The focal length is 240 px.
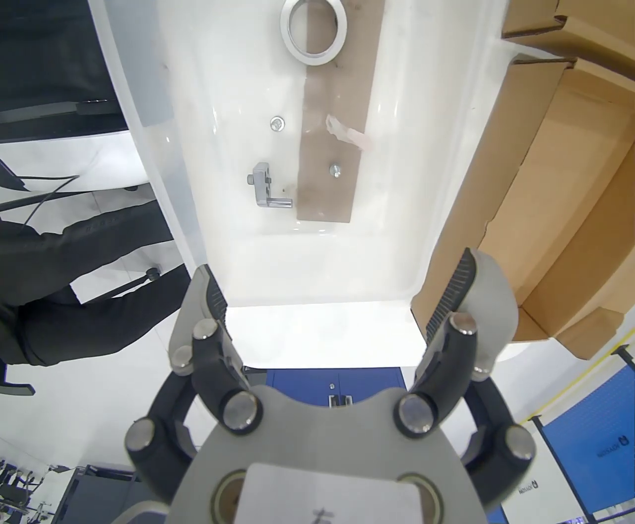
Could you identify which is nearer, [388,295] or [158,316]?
[388,295]

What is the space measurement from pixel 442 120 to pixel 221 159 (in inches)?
8.57

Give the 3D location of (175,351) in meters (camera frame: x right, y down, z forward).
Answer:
(-0.055, 0.037, 0.080)

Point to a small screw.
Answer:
(335,169)

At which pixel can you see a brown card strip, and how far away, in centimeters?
(342, 70), 19.7 centimeters

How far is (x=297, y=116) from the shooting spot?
214mm

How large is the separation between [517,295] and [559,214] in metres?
0.148

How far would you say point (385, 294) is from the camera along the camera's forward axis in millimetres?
359

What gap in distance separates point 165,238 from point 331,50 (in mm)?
837

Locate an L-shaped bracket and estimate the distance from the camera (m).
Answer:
(263, 185), 0.235 m

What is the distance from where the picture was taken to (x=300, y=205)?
0.864 feet

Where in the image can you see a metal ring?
[312, 30]

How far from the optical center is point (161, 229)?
751 millimetres

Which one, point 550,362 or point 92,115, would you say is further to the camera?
point 550,362

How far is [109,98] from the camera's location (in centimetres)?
51.8

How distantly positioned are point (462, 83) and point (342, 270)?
0.766 feet

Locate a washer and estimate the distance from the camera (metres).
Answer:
(277, 123), 0.215 metres

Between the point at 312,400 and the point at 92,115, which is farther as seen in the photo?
the point at 312,400

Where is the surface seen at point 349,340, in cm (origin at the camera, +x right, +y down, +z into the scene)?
(3.8, 16.3, 41.7)

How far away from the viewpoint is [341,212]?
0.273m

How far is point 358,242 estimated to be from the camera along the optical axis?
30.0 centimetres

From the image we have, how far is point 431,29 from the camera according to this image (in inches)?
7.32
